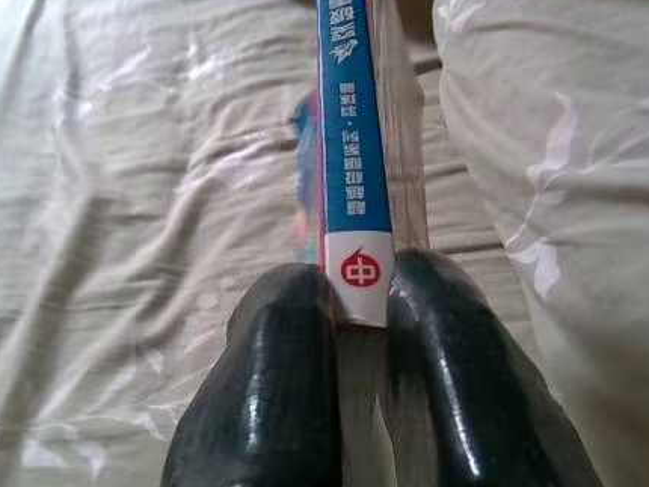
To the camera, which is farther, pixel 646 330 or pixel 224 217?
pixel 224 217

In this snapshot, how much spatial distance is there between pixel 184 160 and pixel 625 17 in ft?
1.24

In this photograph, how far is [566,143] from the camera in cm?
34.1

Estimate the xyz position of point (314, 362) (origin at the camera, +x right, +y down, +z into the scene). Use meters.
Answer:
(-0.001, 0.013, 0.066)

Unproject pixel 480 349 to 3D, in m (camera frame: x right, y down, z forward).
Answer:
(0.018, 0.012, 0.068)

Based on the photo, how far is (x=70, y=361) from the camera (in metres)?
0.44

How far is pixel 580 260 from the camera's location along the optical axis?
31.1 centimetres

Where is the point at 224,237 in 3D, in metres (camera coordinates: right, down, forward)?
(-0.084, -0.005, 0.491)

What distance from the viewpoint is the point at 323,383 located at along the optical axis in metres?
0.06

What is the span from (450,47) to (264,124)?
0.19 m

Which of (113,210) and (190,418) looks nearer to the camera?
(190,418)

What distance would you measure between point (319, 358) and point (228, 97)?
0.57 m

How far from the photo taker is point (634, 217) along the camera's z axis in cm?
29.7

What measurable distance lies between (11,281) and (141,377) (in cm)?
17.2

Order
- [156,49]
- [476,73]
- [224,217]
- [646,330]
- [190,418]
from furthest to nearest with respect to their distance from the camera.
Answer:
[156,49]
[224,217]
[476,73]
[646,330]
[190,418]

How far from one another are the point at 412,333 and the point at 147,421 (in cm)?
36.4

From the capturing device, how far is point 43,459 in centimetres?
39.4

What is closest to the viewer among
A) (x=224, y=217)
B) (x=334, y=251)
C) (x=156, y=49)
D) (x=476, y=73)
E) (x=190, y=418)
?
(x=190, y=418)

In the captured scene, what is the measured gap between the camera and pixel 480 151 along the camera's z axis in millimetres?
410

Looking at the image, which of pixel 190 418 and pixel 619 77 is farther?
pixel 619 77

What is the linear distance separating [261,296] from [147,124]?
567mm

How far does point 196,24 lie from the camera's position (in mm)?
688

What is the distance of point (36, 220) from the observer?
1.791 ft
